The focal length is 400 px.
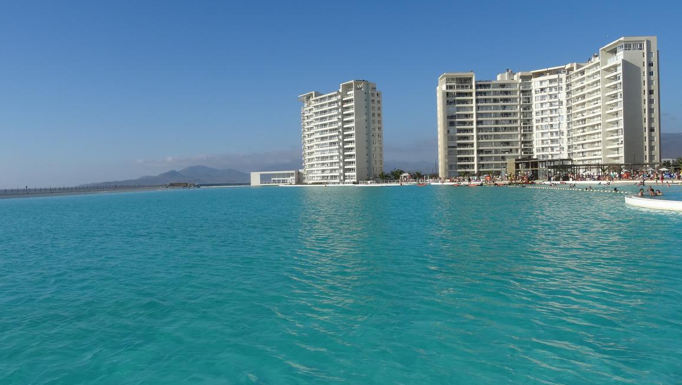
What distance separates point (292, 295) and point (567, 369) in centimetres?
791

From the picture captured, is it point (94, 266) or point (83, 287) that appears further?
point (94, 266)

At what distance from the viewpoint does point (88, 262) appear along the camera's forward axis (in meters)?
20.2

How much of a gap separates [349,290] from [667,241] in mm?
17682

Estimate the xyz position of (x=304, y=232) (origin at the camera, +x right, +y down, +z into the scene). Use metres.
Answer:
(-2.49, 2.77, 27.96)

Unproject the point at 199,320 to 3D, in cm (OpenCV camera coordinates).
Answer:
(-388, 350, 1115)

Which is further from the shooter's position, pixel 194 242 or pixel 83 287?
pixel 194 242

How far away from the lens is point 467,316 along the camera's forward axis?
419 inches

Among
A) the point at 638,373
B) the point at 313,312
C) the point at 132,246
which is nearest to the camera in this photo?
the point at 638,373

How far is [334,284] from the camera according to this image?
1423 centimetres

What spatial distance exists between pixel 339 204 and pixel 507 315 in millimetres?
46242

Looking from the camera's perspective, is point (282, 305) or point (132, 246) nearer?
point (282, 305)

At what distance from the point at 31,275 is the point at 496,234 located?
2367 centimetres

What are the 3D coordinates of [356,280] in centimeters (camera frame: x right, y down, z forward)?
(56, 316, 1456)

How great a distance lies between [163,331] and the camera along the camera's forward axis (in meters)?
10.4

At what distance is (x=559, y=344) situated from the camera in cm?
874

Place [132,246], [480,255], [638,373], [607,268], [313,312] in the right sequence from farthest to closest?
[132,246] → [480,255] → [607,268] → [313,312] → [638,373]

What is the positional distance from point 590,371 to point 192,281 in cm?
1278

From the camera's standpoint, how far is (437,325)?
1015 centimetres

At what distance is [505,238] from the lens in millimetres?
22724

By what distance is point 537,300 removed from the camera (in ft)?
38.2

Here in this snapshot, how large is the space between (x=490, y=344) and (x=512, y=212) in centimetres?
3049

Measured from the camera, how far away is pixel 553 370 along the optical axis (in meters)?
7.64
